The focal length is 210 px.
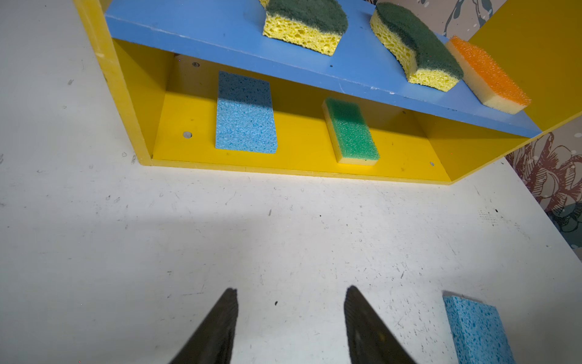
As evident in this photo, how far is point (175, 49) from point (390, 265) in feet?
1.009

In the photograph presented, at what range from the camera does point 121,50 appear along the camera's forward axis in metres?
0.134

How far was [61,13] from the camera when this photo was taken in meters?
0.280

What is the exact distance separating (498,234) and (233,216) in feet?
1.562

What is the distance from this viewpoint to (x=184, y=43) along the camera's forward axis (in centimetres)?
12.9

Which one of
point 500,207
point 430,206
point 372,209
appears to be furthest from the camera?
point 500,207

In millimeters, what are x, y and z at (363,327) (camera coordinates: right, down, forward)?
(25, 47, 73)

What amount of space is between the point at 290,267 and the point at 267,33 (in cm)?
20.7

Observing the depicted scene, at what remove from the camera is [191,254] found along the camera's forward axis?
0.200 m

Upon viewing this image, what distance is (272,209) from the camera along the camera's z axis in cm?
25.2

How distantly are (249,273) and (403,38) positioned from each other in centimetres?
28.0

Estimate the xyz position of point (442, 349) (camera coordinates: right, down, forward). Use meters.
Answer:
(0.175, 0.181, 0.243)

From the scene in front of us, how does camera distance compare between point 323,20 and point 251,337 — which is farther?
point 251,337

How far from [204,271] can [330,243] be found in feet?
0.472

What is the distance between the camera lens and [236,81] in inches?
11.54

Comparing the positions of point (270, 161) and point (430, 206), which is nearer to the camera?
point (270, 161)

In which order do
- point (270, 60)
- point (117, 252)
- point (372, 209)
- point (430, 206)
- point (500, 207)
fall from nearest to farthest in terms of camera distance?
point (270, 60), point (117, 252), point (372, 209), point (430, 206), point (500, 207)

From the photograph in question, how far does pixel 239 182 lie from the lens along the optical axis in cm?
25.2

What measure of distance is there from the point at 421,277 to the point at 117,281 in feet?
1.121

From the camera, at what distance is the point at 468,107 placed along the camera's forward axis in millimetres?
235

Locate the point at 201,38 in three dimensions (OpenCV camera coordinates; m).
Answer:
(-0.058, -0.087, 0.131)

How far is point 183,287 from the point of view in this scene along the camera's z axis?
0.610 feet

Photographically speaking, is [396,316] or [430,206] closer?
[396,316]
